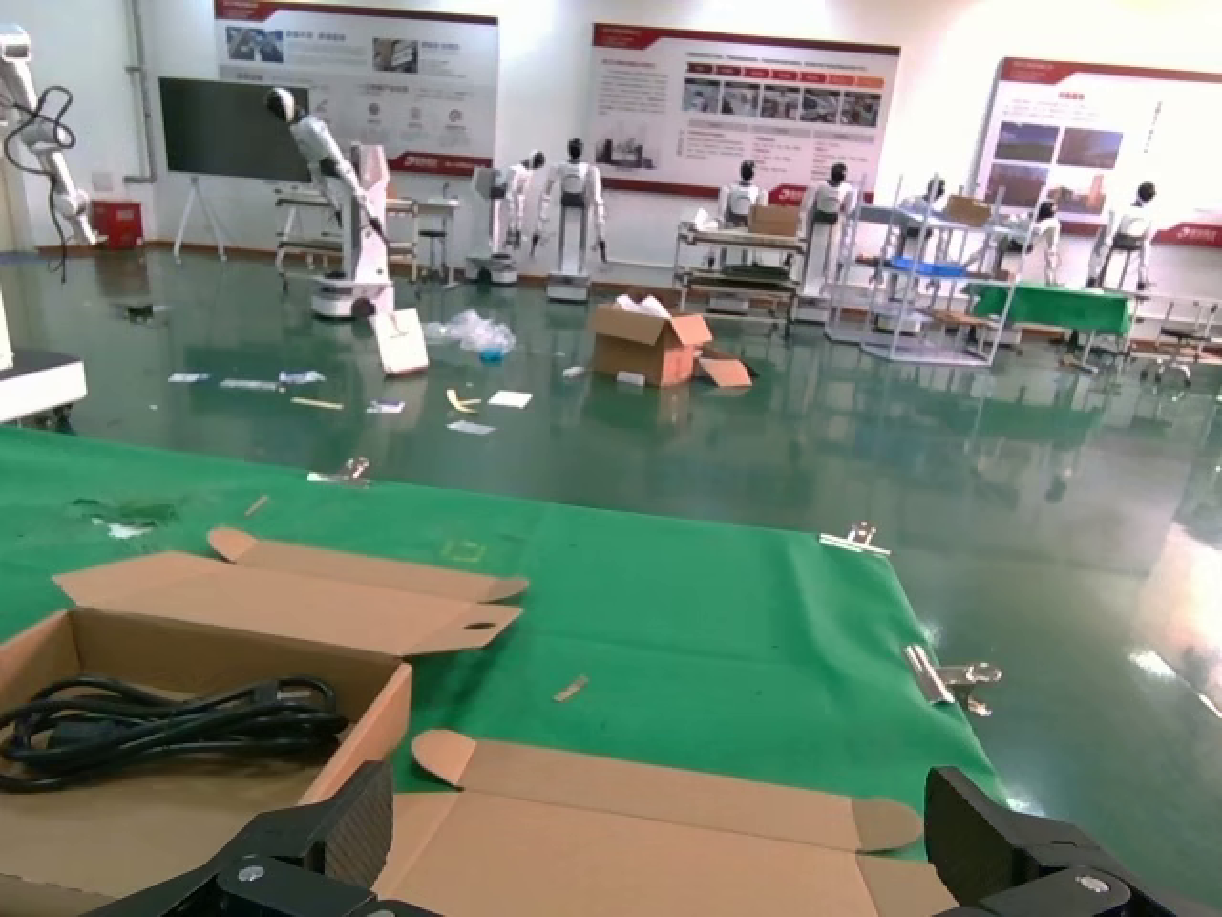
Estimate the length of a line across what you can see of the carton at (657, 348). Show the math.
Physical size ≈ 64.3 cm
Edges: (594, 340), (694, 353)
Apparent size = √((694 - 594)² + (353 - 340)²) = 101 px
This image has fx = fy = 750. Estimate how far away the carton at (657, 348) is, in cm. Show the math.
Depth = focal length · physical size / apparent size = 750 · 64.3 / 101 = 477.5 cm
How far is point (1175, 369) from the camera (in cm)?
611.0
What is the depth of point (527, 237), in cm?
685.4
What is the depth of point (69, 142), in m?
2.709
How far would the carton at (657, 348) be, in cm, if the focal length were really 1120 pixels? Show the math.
Depth = focal length · physical size / apparent size = 1120 · 64.3 / 101 = 713.0 cm
